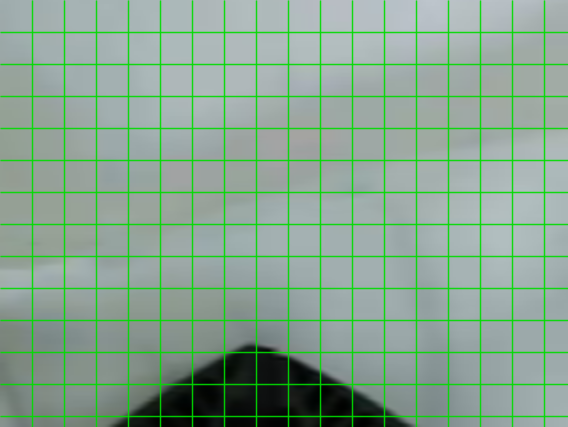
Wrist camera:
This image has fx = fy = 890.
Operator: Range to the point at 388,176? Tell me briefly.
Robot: 14.4 cm from the camera.
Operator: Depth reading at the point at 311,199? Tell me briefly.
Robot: Close to 14.6 cm.
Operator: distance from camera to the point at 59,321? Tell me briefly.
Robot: Estimated at 15.2 cm.
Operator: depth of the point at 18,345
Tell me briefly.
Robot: 15.4 cm or so.
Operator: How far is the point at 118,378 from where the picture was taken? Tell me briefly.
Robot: 15.4 cm.
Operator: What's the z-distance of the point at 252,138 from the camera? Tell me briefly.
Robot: The point at 252,138 sits about 14.5 cm away.
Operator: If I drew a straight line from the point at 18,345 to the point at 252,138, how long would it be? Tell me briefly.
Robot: Around 5.4 cm.
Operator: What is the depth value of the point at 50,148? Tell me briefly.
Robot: It's about 14.7 cm away.
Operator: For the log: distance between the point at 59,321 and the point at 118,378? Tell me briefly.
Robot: Estimated: 1.4 cm.
